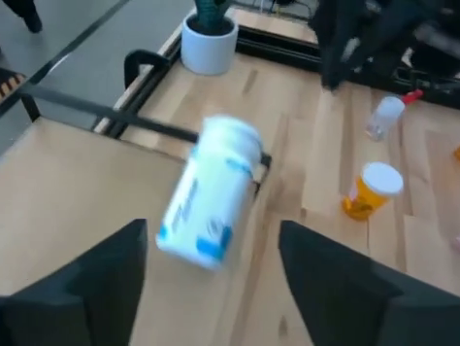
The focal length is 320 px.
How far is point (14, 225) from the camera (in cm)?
35.2
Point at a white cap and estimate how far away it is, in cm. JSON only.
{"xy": [382, 179], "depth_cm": 35.9}
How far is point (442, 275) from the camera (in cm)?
36.2
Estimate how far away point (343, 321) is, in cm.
7.1
